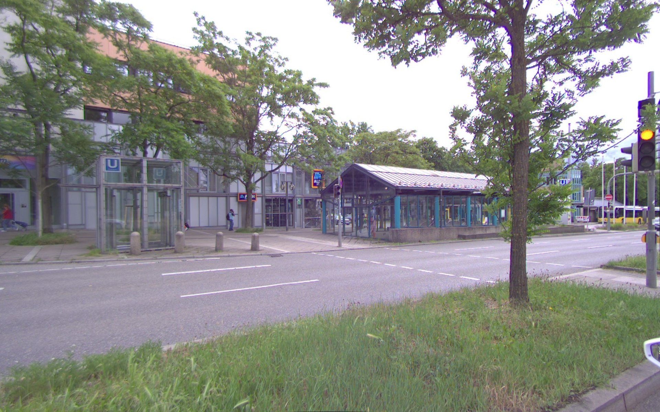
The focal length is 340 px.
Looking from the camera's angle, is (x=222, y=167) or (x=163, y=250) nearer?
(x=163, y=250)

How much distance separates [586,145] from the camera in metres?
4.21

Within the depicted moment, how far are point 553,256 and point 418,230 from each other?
8.75 meters

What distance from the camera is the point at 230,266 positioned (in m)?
9.56

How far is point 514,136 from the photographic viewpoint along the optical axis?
4238 mm

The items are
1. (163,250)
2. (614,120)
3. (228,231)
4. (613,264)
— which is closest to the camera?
(614,120)

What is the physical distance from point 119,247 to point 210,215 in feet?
46.6

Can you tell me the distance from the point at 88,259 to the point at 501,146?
490 inches

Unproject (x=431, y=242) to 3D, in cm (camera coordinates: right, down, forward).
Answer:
(541, 176, 1842)

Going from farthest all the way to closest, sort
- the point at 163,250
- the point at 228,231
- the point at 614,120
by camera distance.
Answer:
the point at 228,231, the point at 163,250, the point at 614,120

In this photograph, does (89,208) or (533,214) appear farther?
(89,208)

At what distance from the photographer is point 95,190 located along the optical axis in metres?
12.8

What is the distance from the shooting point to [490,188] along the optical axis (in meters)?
4.75

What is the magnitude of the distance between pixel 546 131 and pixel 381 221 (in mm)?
29504

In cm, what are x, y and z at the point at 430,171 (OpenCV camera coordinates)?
(718, -265, 2490)

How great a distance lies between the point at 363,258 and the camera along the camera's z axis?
11102 mm

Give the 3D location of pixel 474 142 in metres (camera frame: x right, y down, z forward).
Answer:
(2.30, -1.03, 5.48)

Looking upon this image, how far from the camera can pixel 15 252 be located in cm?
1177

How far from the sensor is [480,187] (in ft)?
16.1

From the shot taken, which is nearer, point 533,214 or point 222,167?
point 533,214

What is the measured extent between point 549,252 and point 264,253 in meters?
10.8

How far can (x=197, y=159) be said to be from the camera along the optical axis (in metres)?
27.9

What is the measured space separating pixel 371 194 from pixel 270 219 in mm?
11805
